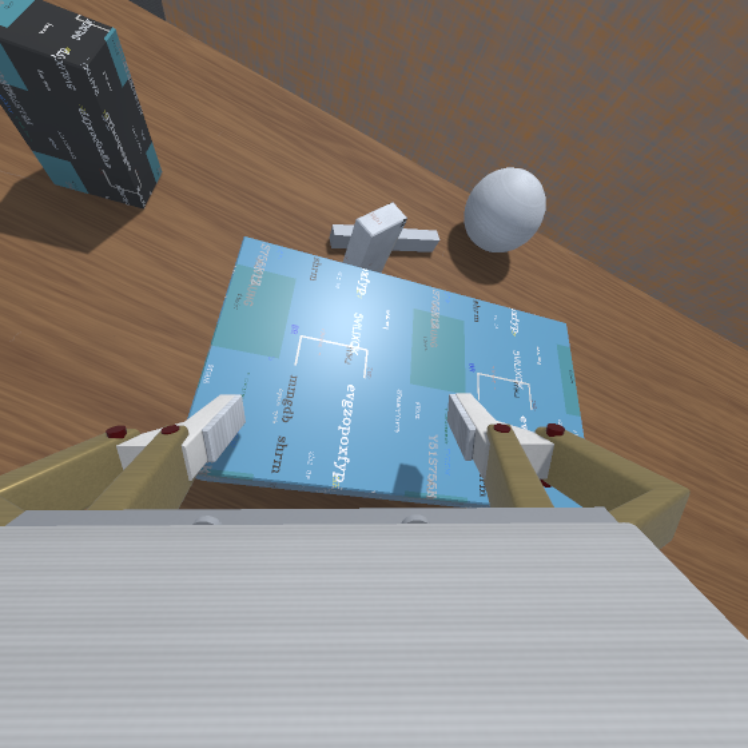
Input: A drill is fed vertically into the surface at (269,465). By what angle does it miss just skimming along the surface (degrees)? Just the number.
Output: 90
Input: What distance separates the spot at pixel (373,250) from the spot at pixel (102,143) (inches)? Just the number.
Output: 6.4
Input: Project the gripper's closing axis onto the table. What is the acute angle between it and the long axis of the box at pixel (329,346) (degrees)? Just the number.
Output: 6
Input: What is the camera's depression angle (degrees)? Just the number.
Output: 64
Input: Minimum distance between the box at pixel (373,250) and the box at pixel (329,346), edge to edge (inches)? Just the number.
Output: 1.3
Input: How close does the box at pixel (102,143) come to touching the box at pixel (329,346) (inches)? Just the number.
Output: 3.9
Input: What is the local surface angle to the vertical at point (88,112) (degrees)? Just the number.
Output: 0
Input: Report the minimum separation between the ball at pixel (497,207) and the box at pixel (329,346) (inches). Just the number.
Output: 3.7
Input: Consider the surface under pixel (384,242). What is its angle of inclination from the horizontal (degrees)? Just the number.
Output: 90
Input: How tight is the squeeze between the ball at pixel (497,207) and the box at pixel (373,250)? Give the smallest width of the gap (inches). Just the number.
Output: 3.4
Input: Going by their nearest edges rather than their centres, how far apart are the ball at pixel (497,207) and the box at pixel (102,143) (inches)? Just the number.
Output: 9.3
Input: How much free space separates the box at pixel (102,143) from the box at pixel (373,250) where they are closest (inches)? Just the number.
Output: 5.4
